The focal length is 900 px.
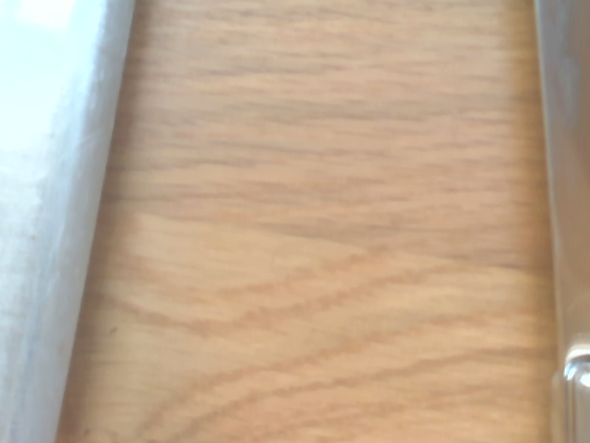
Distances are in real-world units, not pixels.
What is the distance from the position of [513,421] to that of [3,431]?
0.082 meters

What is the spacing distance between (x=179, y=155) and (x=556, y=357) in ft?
0.236

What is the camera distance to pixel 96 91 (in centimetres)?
14.5

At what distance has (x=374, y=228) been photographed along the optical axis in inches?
6.05

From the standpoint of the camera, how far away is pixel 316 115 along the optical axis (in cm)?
15.6

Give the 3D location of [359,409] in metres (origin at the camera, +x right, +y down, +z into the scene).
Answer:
(0.011, 0.031, 0.149)

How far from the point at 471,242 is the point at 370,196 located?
19 mm

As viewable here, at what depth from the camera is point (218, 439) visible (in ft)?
0.483

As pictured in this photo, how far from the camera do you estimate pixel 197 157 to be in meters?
0.154

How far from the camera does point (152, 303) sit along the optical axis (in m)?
0.150

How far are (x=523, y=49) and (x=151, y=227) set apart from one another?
7.1cm

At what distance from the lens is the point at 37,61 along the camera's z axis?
0.472ft

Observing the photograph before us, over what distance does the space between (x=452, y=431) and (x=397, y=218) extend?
0.037 meters

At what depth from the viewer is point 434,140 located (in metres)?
0.157

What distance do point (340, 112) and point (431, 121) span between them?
16 mm

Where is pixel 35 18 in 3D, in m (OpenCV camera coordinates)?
(-0.041, -0.032, 0.145)

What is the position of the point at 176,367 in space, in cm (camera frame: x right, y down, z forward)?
(-2.0, 2.4, 14.9)

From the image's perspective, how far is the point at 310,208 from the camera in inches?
6.05
